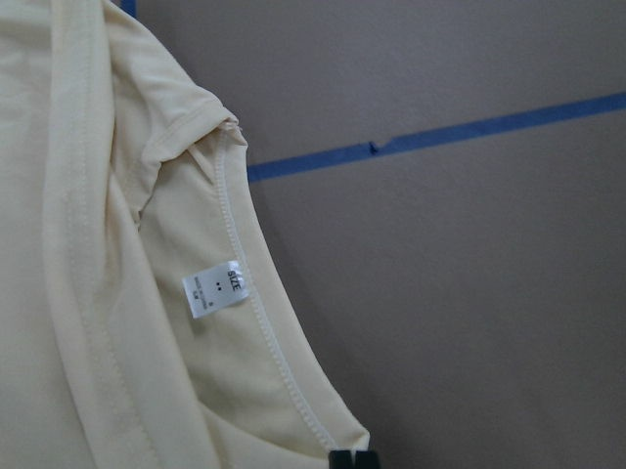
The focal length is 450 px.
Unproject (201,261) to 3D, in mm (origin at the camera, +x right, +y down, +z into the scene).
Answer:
(-52, 13, 208)

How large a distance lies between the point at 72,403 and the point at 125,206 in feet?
0.296

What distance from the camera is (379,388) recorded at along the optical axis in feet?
0.626

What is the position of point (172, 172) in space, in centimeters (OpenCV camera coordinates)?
(-7.0, -3.0, 22.2)

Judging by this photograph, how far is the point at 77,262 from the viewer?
0.203 meters

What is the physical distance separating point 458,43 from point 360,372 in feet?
0.634

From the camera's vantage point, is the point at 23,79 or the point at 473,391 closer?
the point at 473,391

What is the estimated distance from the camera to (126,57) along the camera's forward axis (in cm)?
24.2

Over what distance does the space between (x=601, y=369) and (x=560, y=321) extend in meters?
0.024

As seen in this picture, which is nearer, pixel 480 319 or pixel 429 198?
pixel 480 319

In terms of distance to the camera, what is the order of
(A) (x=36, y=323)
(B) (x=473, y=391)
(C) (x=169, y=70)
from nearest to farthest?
(B) (x=473, y=391)
(A) (x=36, y=323)
(C) (x=169, y=70)

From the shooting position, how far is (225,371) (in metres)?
0.192

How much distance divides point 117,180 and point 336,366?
0.462 feet

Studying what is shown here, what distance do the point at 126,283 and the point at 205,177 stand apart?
6.1 cm

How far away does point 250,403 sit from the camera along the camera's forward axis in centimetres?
18.5

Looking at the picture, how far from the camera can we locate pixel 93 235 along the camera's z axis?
8.14 inches

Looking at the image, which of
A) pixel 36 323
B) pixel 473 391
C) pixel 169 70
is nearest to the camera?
pixel 473 391

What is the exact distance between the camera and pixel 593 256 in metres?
0.208

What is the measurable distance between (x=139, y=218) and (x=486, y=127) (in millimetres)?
184

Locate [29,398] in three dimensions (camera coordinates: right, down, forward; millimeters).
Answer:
(-124, 72, 196)

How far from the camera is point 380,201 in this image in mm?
225

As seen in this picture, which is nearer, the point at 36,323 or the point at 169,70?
the point at 36,323

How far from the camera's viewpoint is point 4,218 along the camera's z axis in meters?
0.227
